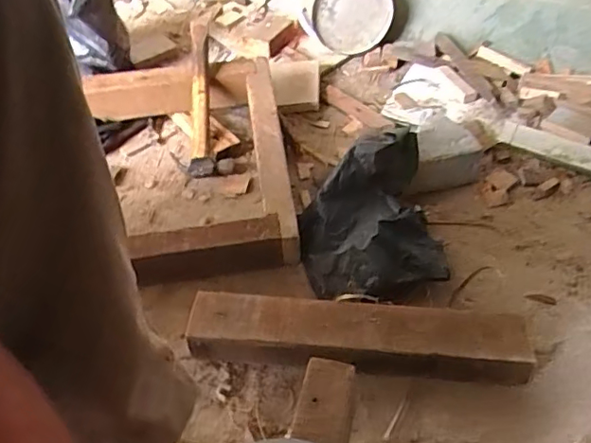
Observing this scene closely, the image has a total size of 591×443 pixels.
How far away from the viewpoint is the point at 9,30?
246 millimetres

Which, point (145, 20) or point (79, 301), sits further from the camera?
point (145, 20)

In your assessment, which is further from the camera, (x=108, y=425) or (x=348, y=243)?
(x=348, y=243)

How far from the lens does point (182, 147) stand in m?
0.899

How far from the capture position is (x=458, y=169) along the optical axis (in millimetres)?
802

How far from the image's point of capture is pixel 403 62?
1.065m

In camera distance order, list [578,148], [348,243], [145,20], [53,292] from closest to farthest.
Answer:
[53,292] → [348,243] → [578,148] → [145,20]

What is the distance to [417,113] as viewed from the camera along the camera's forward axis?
3.024 feet

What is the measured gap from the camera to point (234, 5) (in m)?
1.216

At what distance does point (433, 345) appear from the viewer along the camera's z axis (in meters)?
0.593

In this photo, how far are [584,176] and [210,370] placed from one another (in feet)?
2.036

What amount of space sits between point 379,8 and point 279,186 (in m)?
0.497

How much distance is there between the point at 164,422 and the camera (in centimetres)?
34.9

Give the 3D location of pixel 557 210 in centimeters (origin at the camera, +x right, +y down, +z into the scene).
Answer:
(38.1, -1.6, 79.6)

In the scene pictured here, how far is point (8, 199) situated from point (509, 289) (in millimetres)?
593

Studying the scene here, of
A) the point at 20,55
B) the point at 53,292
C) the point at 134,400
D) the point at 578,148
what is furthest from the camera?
the point at 578,148

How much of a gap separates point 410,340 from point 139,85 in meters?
0.575

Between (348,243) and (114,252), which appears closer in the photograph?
(114,252)

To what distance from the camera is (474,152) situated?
0.785m

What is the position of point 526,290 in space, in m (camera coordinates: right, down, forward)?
(0.290, 0.086, 0.690)

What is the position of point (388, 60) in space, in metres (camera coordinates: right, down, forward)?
(0.178, -0.307, 1.055)

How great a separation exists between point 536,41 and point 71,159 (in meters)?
1.017

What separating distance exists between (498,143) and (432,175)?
160 mm
